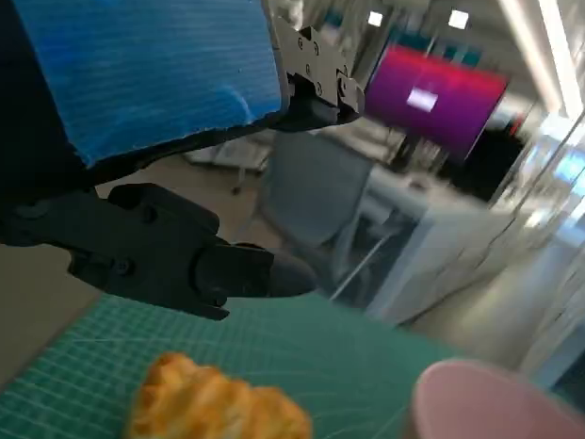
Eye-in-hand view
Can you tell if point x=461, y=22 is closer to the camera than point x=415, y=366?
Options: No | Yes
No

Can you tell if point x=472, y=396 is closer to the camera than point x=355, y=155?
Options: Yes | No
Yes

Can you tell if point x=365, y=306 is closer to the camera than point x=410, y=356?
Options: No | Yes
No

